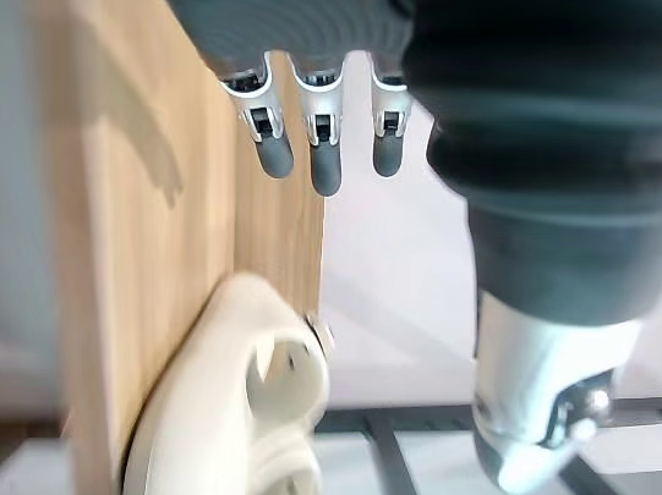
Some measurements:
| the point at x=55, y=47 camera depth (mm) | 77 |
| the point at x=540, y=478 depth from viewpoint (mm) | 85 |
| the point at x=92, y=375 distance from viewpoint (mm) | 91 |
| camera depth of the point at x=162, y=216 (mm) | 120 |
| the point at x=313, y=361 observed depth (mm) | 224 |
| the point at x=539, y=337 distance to camera (mm) | 64 |
| camera-to-point at x=180, y=1 distance (mm) | 62 |
